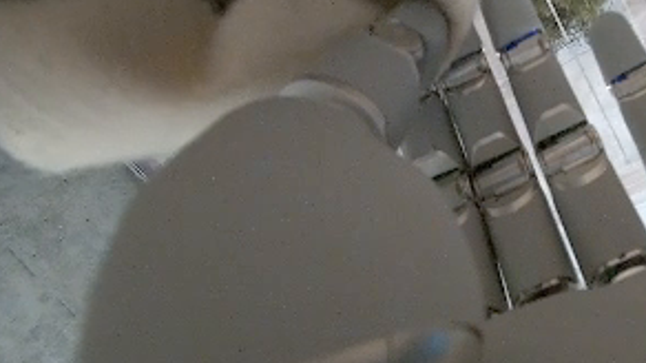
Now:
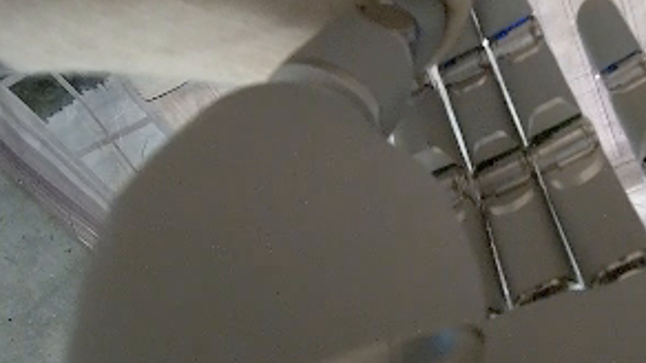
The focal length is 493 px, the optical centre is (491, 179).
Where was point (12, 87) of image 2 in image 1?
hidden
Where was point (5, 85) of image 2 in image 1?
hidden
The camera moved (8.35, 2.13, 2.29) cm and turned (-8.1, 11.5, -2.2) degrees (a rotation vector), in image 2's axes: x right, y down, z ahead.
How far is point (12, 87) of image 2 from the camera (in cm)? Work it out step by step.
In image 1: hidden, so can't triangulate
Depth ≈ 71.3 cm
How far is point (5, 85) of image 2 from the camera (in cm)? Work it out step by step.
In image 1: hidden, so can't triangulate
Depth ≈ 71.1 cm
